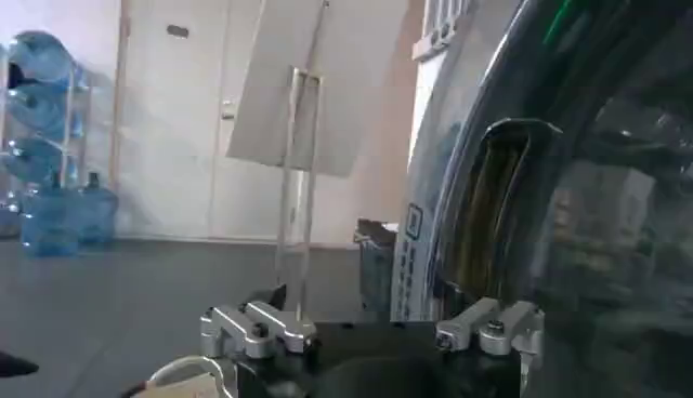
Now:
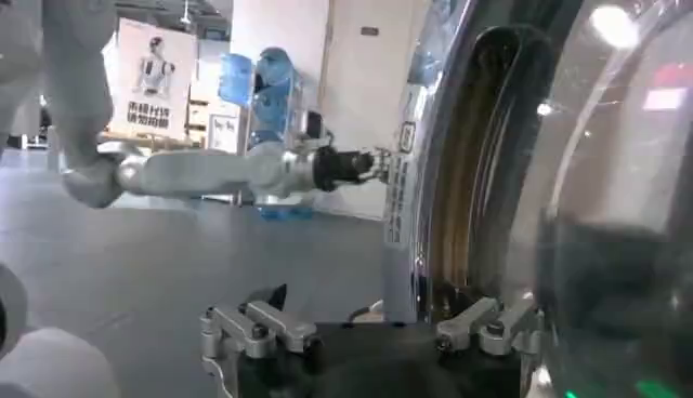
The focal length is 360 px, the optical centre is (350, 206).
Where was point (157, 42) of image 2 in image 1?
out of view
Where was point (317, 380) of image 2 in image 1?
on the gripper
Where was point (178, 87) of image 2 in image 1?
out of view
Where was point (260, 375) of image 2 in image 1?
on the gripper
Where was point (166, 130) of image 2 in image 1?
out of view
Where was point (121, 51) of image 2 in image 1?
out of view
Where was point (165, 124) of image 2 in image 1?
out of view
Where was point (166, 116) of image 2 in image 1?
out of view
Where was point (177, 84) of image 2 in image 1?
out of view
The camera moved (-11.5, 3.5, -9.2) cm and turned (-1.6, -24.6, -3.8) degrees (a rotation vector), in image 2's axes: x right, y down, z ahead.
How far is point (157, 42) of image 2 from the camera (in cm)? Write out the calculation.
In image 1: out of view, so can't triangulate
Depth ≈ 198.1 cm
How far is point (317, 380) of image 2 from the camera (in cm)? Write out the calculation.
In image 1: it moves with the camera, so can't triangulate
Depth ≈ 12.1 cm
